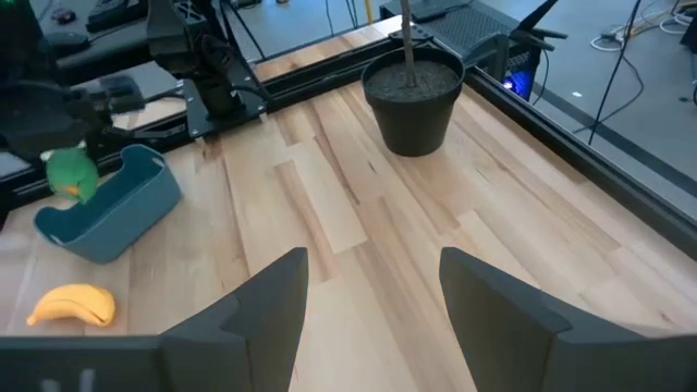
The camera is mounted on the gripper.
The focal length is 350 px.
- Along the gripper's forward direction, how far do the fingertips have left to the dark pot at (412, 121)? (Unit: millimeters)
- Close to 313 mm.
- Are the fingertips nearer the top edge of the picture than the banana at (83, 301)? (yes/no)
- Yes.
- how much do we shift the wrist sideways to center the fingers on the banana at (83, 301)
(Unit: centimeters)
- 28.6 cm left, roughly.
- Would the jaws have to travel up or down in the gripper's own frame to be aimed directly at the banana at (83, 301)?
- Shift down.
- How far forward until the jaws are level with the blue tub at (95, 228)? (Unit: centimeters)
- Close to 25.8 cm.
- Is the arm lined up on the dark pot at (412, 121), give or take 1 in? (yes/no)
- no
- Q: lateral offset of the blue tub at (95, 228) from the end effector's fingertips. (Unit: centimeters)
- About 29.0 cm left, I think.
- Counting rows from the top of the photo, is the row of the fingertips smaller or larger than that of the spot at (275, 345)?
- The row number is smaller for the fingertips.
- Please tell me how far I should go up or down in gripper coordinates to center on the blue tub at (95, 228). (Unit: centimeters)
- It's 11.3 cm down in the gripper's frame.
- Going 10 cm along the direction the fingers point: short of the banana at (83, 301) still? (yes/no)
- yes
